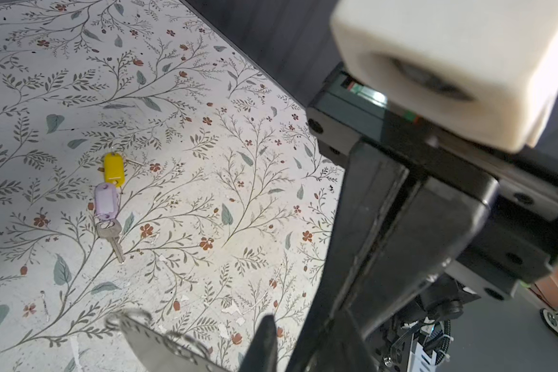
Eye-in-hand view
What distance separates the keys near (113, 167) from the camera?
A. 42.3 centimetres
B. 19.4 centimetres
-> A.
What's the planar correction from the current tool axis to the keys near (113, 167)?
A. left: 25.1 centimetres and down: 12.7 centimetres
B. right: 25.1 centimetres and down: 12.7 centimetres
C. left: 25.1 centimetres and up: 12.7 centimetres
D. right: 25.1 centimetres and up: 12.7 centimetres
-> A.
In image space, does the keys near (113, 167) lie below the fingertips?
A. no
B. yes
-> A.
